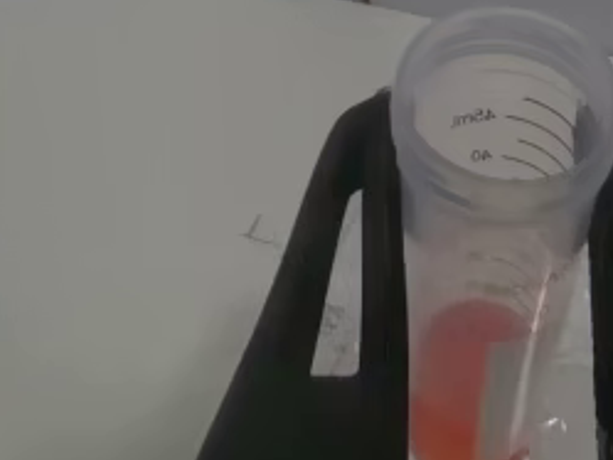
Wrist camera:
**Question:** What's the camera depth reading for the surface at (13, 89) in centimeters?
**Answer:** ~38.7 centimeters

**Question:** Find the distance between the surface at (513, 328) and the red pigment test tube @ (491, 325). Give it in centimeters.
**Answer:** ~0.4 centimeters

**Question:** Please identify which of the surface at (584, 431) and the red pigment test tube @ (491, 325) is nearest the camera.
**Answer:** the red pigment test tube @ (491, 325)

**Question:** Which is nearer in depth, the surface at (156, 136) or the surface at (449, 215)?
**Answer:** the surface at (449, 215)

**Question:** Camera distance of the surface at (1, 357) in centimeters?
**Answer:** ~29.5 centimeters

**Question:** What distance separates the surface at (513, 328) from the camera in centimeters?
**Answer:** ~12.2 centimeters

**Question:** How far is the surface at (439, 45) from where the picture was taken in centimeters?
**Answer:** ~11.5 centimeters

